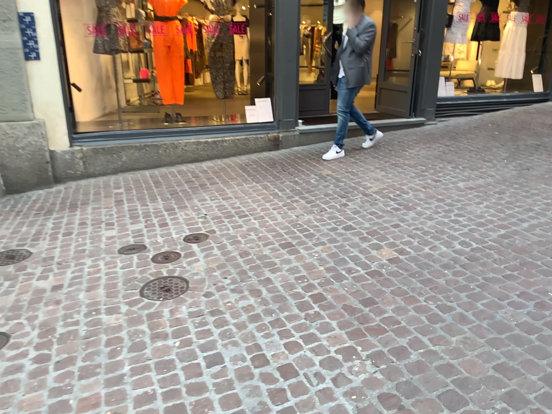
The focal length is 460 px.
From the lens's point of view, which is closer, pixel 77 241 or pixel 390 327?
pixel 390 327

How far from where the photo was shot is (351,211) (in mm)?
3766

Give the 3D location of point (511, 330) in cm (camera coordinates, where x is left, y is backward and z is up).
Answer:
(-114, -217, -58)

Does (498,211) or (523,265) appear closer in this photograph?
(523,265)

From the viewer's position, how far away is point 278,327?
2.31 metres

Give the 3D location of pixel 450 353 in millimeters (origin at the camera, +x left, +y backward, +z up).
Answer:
(-802, -2045, -655)

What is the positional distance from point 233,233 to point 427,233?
143cm

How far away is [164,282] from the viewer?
2.84 m

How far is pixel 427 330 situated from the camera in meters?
2.22

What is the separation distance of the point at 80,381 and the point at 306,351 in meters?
1.02

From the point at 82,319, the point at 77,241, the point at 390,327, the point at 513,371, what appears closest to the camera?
the point at 513,371

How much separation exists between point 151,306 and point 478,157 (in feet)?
12.8

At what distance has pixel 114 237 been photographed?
3566 millimetres

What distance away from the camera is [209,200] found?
425 cm

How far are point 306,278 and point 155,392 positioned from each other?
3.81ft

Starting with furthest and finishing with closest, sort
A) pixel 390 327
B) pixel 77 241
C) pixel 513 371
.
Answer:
pixel 77 241 → pixel 390 327 → pixel 513 371

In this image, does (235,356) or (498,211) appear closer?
(235,356)

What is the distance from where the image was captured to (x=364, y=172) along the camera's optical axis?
4727mm

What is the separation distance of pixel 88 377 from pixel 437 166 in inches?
153

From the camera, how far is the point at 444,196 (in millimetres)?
3938

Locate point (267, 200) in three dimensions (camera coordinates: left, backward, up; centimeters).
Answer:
(4, -415, 6)

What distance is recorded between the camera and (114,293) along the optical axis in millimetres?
2744

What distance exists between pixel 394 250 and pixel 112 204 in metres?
2.63
